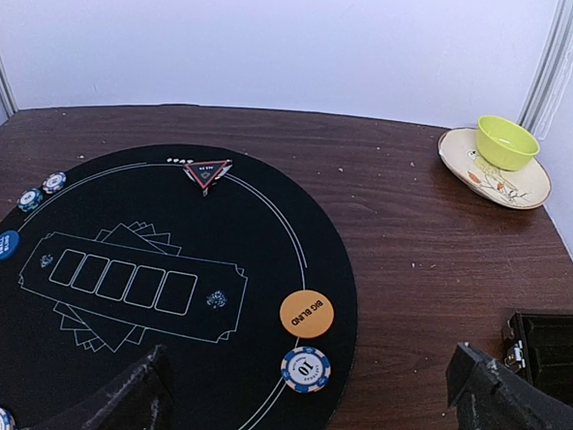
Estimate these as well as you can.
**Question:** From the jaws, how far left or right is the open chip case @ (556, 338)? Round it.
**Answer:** Right 10 in

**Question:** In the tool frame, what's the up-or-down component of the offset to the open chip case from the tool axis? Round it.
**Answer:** Down 5 in

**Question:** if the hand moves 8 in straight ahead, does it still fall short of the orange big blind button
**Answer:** Nope

